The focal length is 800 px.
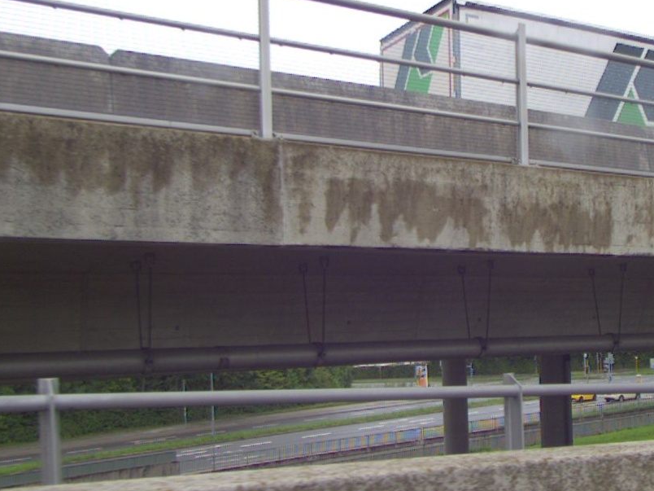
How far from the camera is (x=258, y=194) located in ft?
17.9

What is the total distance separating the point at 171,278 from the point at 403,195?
11.3ft

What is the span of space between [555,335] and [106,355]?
5.09m

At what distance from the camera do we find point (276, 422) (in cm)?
7336

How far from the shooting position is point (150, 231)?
5.11 metres

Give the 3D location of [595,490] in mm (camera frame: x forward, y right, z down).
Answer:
(40203, 14099, 12323)

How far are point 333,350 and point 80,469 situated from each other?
4755 centimetres

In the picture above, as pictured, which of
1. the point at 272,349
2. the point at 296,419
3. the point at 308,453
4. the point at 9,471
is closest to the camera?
the point at 272,349

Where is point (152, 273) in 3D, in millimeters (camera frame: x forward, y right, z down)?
(8451, -1781, 294)

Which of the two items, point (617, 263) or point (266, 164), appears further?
point (617, 263)

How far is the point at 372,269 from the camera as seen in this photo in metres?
9.53

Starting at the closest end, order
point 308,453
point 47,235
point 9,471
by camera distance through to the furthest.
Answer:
point 47,235
point 9,471
point 308,453

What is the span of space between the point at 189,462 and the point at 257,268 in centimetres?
4864

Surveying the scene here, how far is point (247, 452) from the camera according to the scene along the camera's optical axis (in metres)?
56.6

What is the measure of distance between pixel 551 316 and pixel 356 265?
3478mm

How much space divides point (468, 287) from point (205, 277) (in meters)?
3.50

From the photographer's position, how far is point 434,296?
10163 millimetres

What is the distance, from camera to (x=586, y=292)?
11211 millimetres

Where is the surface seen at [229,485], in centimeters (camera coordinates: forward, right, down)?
(4709, -578, 1368)

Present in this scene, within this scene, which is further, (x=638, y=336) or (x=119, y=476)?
(x=119, y=476)

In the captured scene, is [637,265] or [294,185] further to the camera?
[637,265]

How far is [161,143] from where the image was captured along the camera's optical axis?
5205mm

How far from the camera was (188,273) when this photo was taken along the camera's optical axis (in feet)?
28.4
